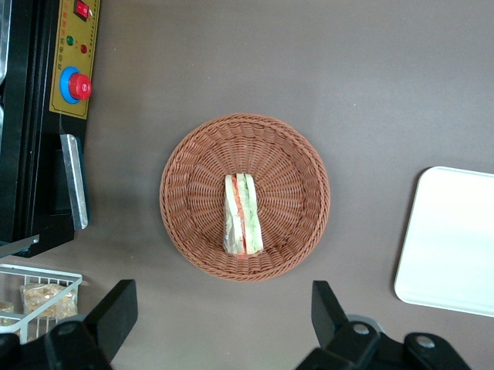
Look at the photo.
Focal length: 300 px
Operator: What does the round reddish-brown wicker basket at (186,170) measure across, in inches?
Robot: 11.6 inches
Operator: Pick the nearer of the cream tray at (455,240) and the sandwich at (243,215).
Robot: The sandwich
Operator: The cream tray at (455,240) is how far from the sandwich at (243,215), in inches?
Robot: 15.9 inches
